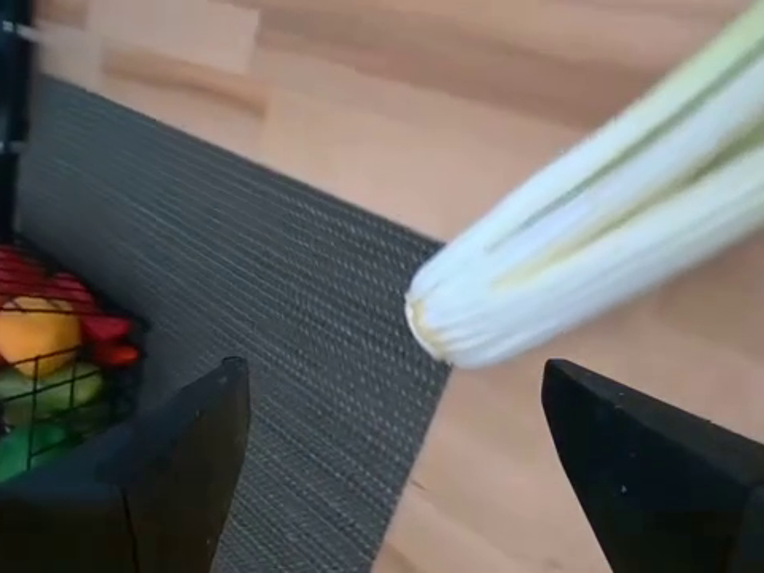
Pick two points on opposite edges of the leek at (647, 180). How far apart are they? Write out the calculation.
Real size ≈ 6.2 cm
Edges: (615, 117), (690, 265)
Size in pixels = √((690 − 615)² + (265 − 117)²) = 166 px
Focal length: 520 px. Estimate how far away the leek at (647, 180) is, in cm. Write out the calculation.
Distance from the camera = focal length × real size ÷ size in pixels = 520 × 6.2 ÷ 166 = 19.4 cm
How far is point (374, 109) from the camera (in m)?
0.282
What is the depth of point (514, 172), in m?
0.242
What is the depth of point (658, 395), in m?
0.215
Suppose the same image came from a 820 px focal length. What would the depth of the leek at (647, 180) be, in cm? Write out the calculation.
Distance from the camera = focal length × real size ÷ size in pixels = 820 × 6.2 ÷ 166 = 30.6 cm
